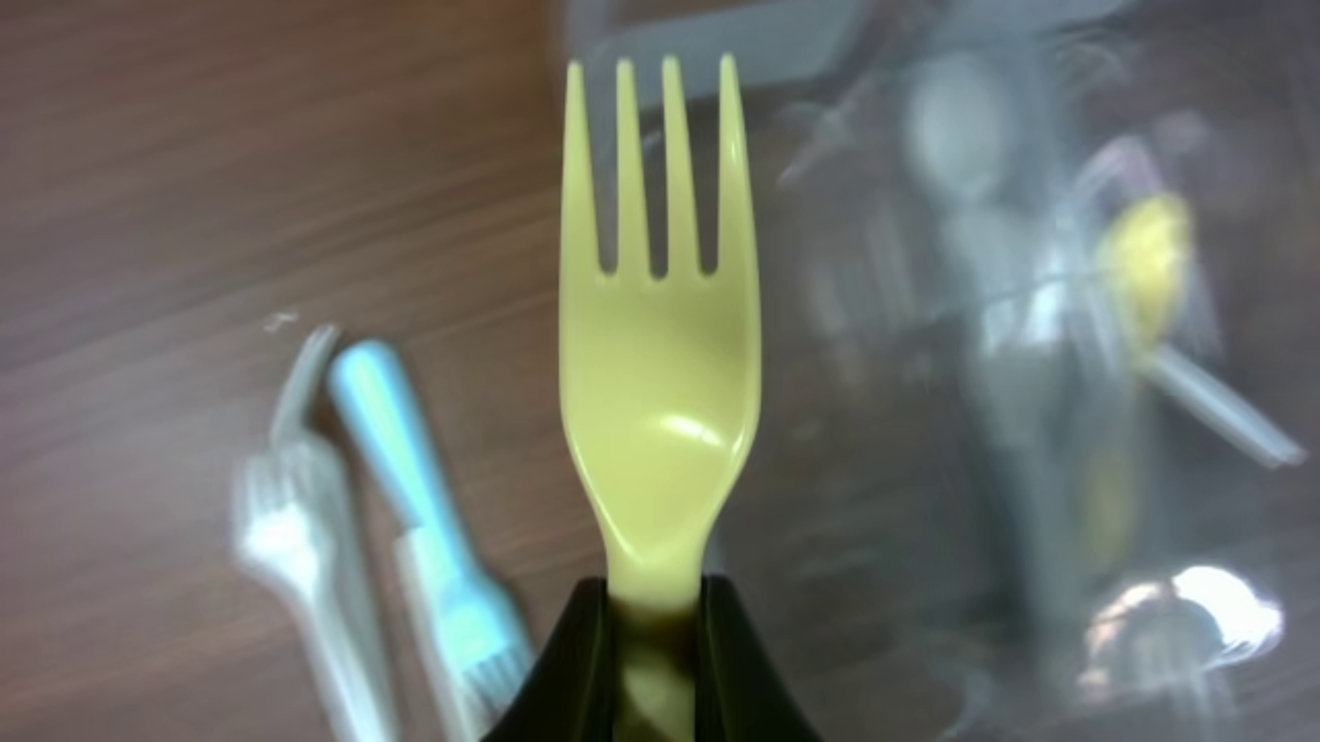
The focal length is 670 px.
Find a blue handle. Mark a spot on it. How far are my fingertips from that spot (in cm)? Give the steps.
Where the fingertips would meet: at (654, 609), depth ≈ 9.5 cm
Blue handle: at (378, 405), depth ≈ 26.9 cm
Ahead = object depth - fingertip depth = 26.9 - 9.5 = 17.4 cm
Right of the fingertips ≈ -11.3 cm
Down from the fingertips ≈ -2.1 cm
Straight-line distance = √(ahead² + right² + down²) = √(17.4² + (-11.3)² + (-2.1)²) = 20.9 cm
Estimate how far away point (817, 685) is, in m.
0.279
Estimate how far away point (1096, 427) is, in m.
0.295
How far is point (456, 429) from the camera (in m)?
0.277
